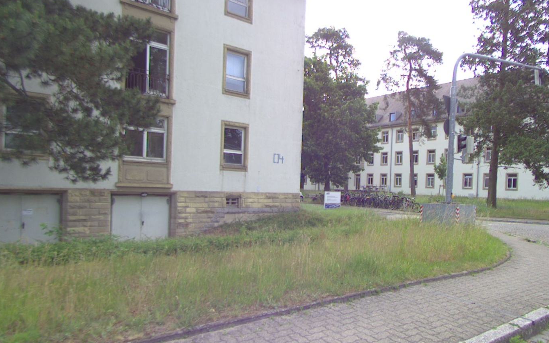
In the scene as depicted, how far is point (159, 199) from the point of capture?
688 inches

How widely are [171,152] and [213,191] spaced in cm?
259

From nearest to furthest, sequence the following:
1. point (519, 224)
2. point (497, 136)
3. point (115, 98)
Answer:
point (115, 98), point (519, 224), point (497, 136)

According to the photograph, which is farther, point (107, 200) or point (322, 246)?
point (107, 200)

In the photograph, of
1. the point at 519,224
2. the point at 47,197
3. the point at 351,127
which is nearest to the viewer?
the point at 47,197

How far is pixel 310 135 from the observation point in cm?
3368

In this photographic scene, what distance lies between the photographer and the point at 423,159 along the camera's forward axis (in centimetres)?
6031

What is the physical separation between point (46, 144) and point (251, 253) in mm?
4829

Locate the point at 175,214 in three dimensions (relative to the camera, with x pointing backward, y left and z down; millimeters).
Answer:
(-17530, 4318, 1813)

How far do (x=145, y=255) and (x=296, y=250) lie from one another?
8.56 feet

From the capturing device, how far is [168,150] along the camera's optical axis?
1728 centimetres

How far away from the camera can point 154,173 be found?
667 inches

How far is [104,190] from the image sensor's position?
15785 mm

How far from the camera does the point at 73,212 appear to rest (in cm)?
1515

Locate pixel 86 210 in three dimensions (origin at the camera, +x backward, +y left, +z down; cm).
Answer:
(-1541, 712, 144)

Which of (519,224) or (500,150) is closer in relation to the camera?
(519,224)

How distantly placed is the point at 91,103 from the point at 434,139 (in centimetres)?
5633

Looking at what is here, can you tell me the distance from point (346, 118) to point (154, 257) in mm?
28132

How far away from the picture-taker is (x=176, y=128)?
57.6ft

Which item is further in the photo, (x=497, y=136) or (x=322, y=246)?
(x=497, y=136)

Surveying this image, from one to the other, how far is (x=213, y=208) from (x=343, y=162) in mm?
19173

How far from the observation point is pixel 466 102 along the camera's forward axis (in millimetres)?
30559

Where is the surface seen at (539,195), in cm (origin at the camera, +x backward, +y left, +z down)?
(-4700, -3235, 277)
